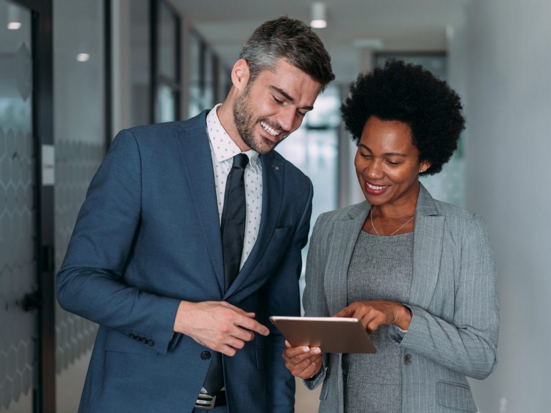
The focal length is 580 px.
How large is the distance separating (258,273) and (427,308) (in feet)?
1.62

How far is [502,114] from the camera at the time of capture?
3382 millimetres

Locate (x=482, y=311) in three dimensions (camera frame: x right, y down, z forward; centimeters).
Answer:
(56, 29, 156)

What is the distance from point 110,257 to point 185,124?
414mm

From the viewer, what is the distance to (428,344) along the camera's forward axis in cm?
151

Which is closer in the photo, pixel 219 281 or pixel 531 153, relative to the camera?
pixel 219 281

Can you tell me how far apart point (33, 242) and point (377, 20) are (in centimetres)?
480

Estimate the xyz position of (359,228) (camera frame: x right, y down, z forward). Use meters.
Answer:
(0.27, 0.07, 1.83)

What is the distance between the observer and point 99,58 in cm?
390

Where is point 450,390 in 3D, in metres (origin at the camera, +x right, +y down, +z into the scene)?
(0.49, 0.51, 1.60)

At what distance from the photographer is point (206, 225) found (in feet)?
4.60

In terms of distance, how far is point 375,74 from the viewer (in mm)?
1931

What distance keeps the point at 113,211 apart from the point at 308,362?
0.66 metres

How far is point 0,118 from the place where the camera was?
250 cm

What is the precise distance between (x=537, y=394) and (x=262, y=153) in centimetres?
181

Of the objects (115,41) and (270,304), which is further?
(115,41)

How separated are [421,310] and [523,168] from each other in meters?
1.59

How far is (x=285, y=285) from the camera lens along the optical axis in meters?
1.72

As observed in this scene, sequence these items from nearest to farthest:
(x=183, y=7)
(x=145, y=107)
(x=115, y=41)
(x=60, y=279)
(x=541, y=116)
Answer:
1. (x=60, y=279)
2. (x=541, y=116)
3. (x=115, y=41)
4. (x=145, y=107)
5. (x=183, y=7)

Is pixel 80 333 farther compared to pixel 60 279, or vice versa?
pixel 80 333

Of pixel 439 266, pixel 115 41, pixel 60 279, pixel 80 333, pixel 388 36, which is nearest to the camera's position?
pixel 60 279

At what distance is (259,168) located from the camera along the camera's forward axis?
1640mm

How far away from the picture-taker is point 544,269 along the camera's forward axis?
242 centimetres
